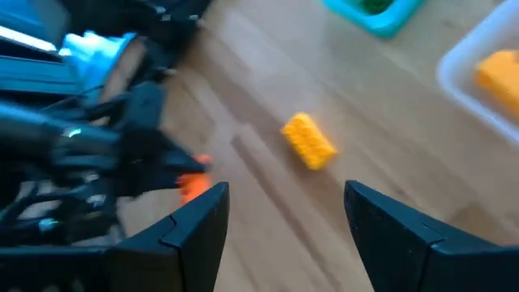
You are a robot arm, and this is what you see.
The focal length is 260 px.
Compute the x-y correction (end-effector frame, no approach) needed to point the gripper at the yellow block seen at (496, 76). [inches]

7.1 in to the right / 1.4 in up

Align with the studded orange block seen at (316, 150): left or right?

right

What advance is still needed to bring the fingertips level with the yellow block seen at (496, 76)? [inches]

5.0 in

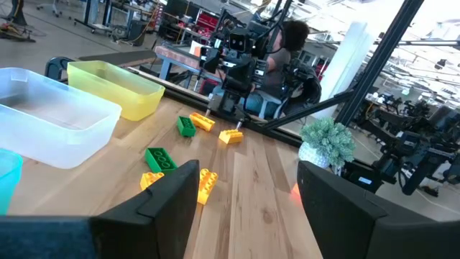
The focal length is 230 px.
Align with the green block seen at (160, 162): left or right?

left

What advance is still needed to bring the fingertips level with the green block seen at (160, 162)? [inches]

9.6 in

